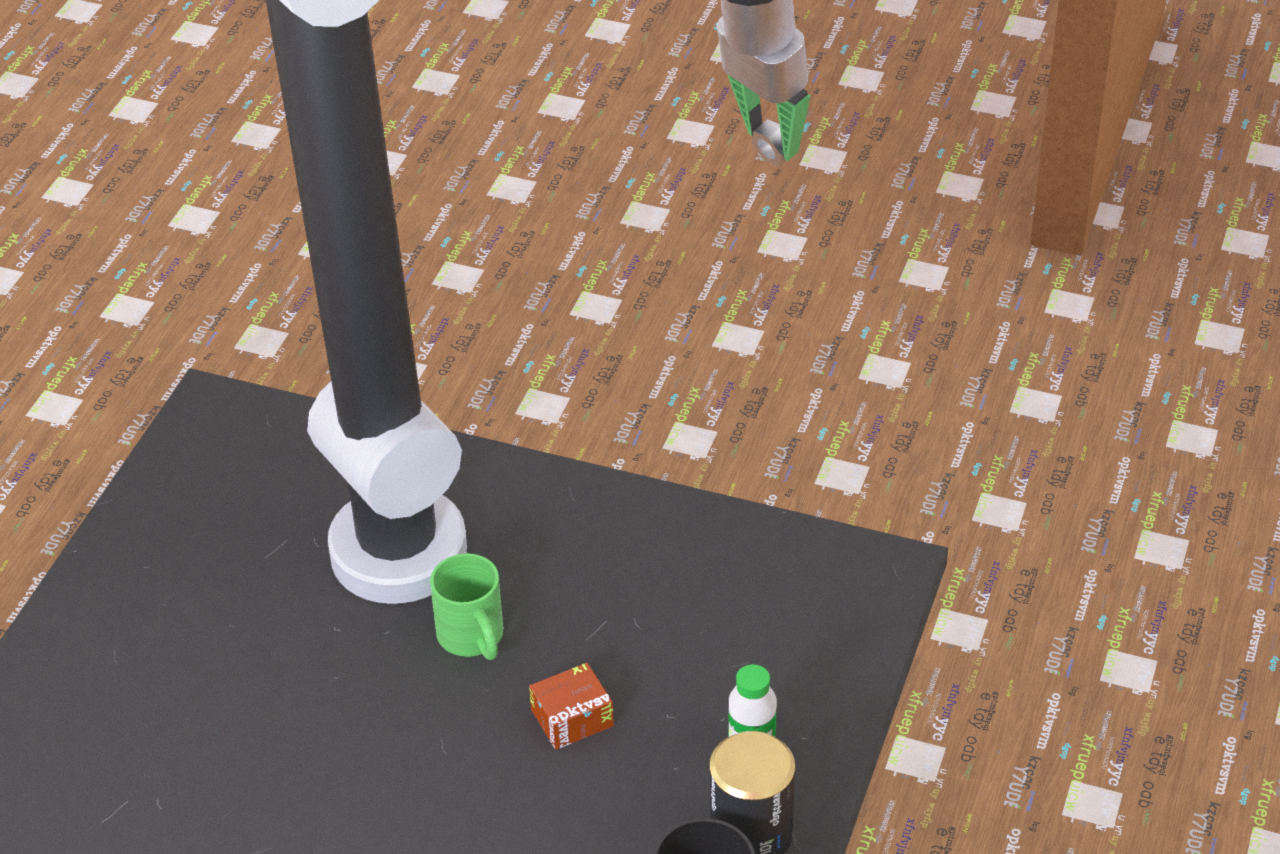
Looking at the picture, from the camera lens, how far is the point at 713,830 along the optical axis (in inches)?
83.64

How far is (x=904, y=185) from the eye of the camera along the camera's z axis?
14.062ft

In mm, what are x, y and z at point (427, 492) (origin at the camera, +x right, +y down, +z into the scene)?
(-203, 62, 2362)

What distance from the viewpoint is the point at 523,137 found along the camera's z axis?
4.404m

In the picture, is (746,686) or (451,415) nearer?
(746,686)

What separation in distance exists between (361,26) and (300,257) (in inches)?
86.71

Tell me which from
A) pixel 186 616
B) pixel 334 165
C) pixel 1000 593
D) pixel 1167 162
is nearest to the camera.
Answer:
pixel 334 165

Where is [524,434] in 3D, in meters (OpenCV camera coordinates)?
(-0.180, 0.012, 3.868)

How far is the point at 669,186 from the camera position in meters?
4.297

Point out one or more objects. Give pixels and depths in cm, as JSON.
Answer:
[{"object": "box", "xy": [571, 705], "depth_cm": 229.2}, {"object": "mug", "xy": [467, 605], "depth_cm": 233.5}]

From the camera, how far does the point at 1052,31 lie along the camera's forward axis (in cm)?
459.9

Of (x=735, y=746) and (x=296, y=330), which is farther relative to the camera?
(x=296, y=330)

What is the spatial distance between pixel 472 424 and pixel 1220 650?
119.2 cm

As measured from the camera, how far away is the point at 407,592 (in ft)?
7.947

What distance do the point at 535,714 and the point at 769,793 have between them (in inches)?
11.49

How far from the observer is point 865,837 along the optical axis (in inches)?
130.26

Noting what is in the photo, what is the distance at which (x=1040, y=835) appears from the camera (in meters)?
3.305

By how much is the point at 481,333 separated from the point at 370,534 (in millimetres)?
1647
